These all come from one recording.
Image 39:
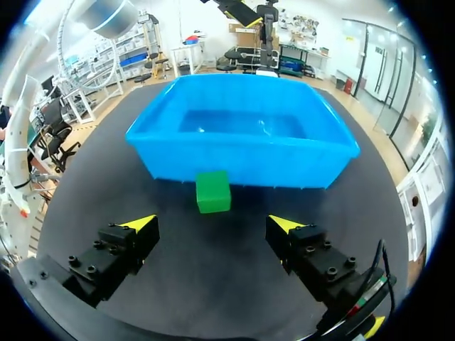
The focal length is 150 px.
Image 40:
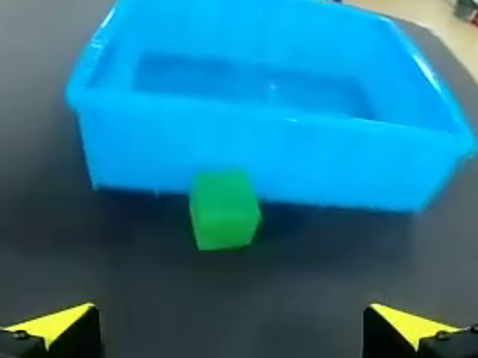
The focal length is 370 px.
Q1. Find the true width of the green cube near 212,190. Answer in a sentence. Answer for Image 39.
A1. My estimate is 3.0 cm.

